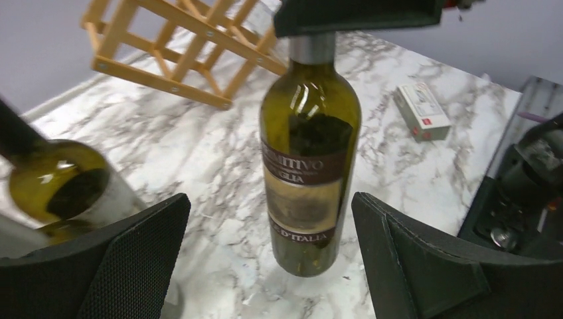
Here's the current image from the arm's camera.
the small white box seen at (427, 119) left or right of hand: Right
the small white box observed depth: 485 mm
lateral correction for the wine rack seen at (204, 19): Left
gripper advance to level with the wine rack: 350 mm
the bottle seen at (309, 112) L/R of the jaws: Right
